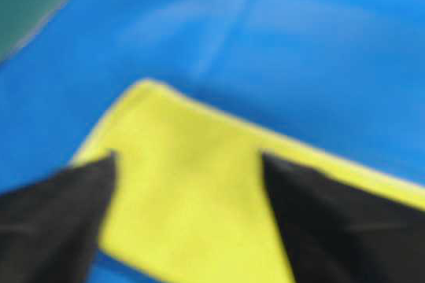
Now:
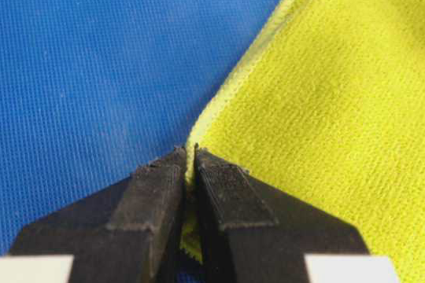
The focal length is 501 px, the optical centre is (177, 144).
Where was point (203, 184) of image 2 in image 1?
on the gripper
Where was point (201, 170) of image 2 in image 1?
on the gripper
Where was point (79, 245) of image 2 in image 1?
on the gripper
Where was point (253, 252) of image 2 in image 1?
on the gripper
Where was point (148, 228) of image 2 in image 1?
on the gripper
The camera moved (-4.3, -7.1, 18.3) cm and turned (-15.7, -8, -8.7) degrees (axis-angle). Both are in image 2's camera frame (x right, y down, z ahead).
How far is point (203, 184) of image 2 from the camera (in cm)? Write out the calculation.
Match in image 1: it moves with the camera, so can't triangulate
Depth: about 12.0 cm
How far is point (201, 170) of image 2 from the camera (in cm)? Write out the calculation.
Match in image 1: it moves with the camera, so can't triangulate
Depth: about 13.0 cm
